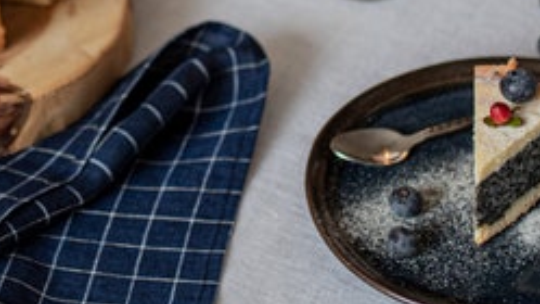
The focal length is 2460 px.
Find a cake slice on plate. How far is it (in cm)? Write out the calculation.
Location: (519, 144)
Edge pixels: (484, 244), (528, 70)
Apparent size = sqrt((528 - 484)^2 + (244 - 70)^2) = 179 px
Real size: about 9.5 cm
Distance = focal length * real size / apparent size = 2460 * 9.5 / 179 = 130.6 cm
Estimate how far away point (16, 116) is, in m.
1.398
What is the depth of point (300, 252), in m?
1.322
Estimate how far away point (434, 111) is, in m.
1.383
